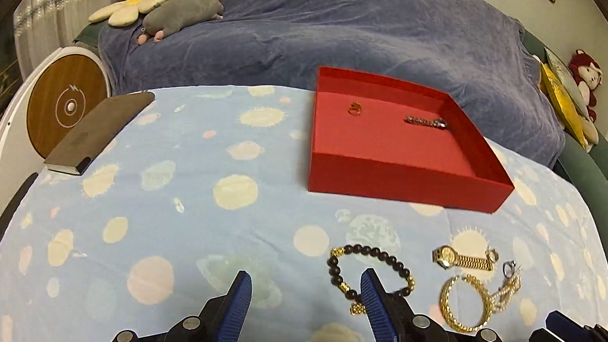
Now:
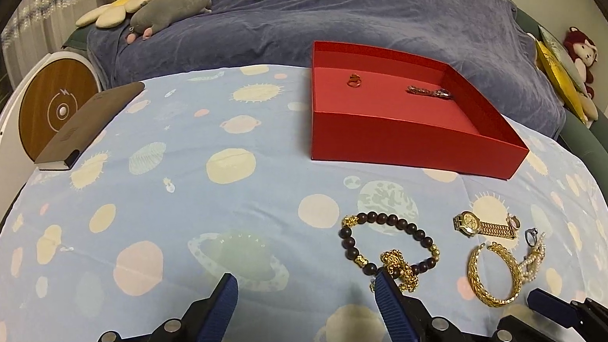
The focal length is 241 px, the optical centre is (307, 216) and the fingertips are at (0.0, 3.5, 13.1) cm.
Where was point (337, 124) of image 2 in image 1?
[334, 163]
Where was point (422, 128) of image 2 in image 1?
[412, 169]
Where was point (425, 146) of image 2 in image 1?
[413, 185]
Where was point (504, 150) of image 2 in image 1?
[489, 188]
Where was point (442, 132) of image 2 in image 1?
[430, 173]
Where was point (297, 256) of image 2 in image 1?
[290, 279]
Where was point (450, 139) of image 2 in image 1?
[437, 179]
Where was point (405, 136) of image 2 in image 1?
[394, 177]
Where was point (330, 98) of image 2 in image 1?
[330, 130]
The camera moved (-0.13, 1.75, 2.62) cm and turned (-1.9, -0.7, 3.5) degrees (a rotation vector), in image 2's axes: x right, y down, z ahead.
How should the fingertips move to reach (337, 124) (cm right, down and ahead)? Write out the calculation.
Match in image 1: (334, 163)
Lens distortion: too large to triangulate
Depth by eye: about 17.6 cm
Right of the camera: about 2.4 cm
Down from the camera: about -7.1 cm
From the fingertips = (right, down, depth) - fingertips = (2.4, -7.1, 17.6) - (0.0, 3.5, 13.1) = (2.4, -10.6, 4.5) cm
Between the fingers? no
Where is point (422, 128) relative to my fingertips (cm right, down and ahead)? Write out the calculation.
Match in image 1: (412, 169)
Lens distortion: too large to triangulate
Depth by eye: about 17.3 cm
Right of the camera: about 9.5 cm
Down from the camera: about -7.3 cm
From the fingertips = (right, down, depth) - fingertips = (9.5, -7.3, 17.3) - (0.0, 3.5, 13.1) = (9.5, -10.8, 4.2) cm
Between the fingers? no
